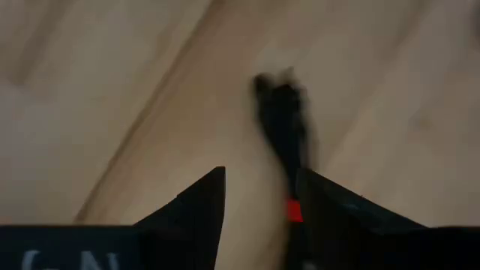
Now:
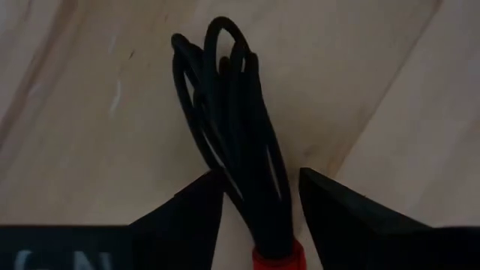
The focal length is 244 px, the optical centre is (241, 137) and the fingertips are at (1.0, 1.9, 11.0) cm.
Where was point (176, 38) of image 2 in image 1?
[257, 79]
